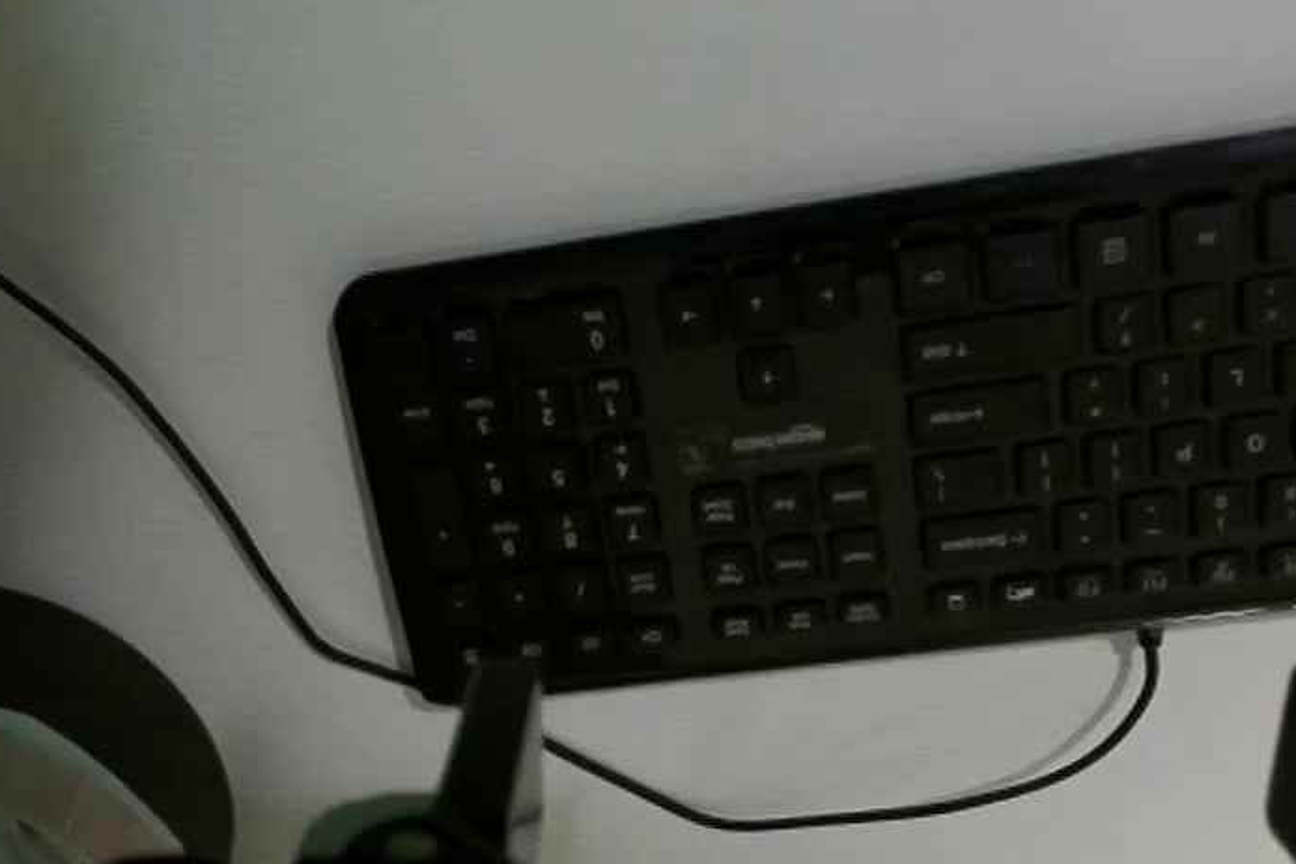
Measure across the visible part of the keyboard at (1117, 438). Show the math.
Actual size ≈ 13.2 cm
Edges: (1076, 164), (1145, 619)
Size in pixels = √((1145 - 1076)² + (619 - 164)²) = 460 px
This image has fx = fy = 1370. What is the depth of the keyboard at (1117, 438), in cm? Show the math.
Distance from the camera = focal length × actual size / size in pixels = 1370 × 13.2 / 460 = 39.3 cm
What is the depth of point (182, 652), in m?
0.463
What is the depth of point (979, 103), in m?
0.366
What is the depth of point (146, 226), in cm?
39.9
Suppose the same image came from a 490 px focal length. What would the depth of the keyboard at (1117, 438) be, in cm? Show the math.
Distance from the camera = focal length × actual size / size in pixels = 490 × 13.2 / 460 = 14.1 cm
